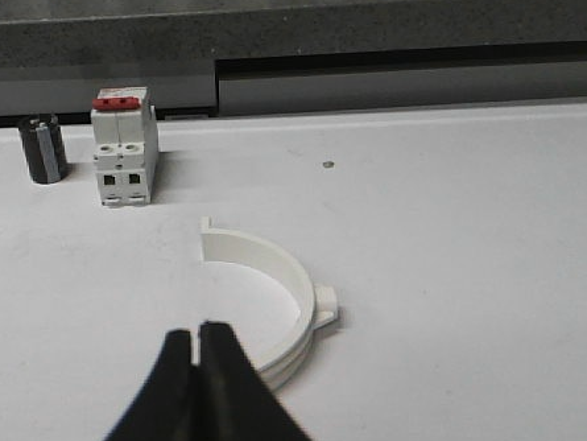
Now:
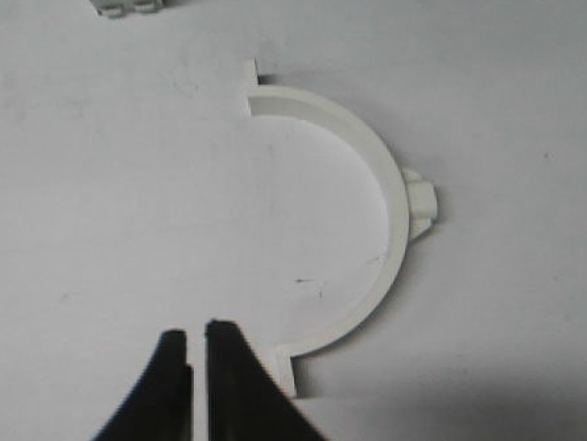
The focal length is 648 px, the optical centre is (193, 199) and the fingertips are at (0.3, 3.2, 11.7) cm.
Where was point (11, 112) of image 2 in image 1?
[18, 252]
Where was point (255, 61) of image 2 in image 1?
[209, 218]
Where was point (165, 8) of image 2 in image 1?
[151, 204]
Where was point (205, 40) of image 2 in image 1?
[176, 220]
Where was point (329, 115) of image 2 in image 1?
[262, 246]
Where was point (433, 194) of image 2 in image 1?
[334, 294]
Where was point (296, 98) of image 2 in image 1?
[237, 236]
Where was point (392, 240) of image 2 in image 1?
[298, 321]
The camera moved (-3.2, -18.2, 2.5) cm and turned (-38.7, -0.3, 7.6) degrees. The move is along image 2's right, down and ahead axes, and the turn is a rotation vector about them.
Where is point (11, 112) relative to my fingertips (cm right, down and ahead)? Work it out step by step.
Match in image 1: (18, 252)
Lens distortion: small
Without the rotation = (18, 252) rotated by (38.7, 0.3, -7.6) degrees = (-34, -206)
Parallax in y = -206 - 112 = -318 px
Pixels from centre = -206 - 199 = -405 px
Depth = (focal length * move down - pixels from centre * move ahead) / parallax = (648 * (-18.2) - (-405) * 2.5) / (-318) = (-11793.6 - (-1012.5)) / (-318) = -10781.1 / (-318) = 33.9 cm
Right of the camera = (x - centre x) * depth / focal length = (11 - 193) * 33.9 / 648 = -9.5 cm
Down from the camera = (y - centre y) * depth / focal length = (112 - 199) * 33.9 / 648 = -4.6 cm
Offset = (right, down, depth) - fingertips = (-9.5, -4.6, 33.9) - (0.3, 3.2, 11.7) = (-9.8, -7.8, 22.2) cm
Between the fingers? no
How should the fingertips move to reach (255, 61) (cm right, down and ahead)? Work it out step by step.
Match in image 1: (209, 218)
Lens distortion: small
Without the rotation = (209, 218) rotated by (38.7, 0.3, -7.6) degrees = (185, -292)
Parallax in y = -292 - 61 = -353 px
Pixels from centre = -292 - 199 = -491 px
Depth = (focal length * move down - pixels from centre * move ahead) / parallax = (648 * (-18.2) - (-491) * 2.5) / (-353) = (-11793.6 - (-1227.5)) / (-353) = -10566.1 / (-353) = 29.9 cm
Right of the camera = (x - centre x) * depth / focal length = (255 - 193) * 29.9 / 648 = 2.9 cm
Down from the camera = (y - centre y) * depth / focal length = (61 - 199) * 29.9 / 648 = -6.4 cm
Offset = (right, down, depth) - fingertips = (2.9, -6.4, 29.9) - (0.3, 3.2, 11.7) = (2.6, -9.6, 18.2) cm
Between the fingers? no
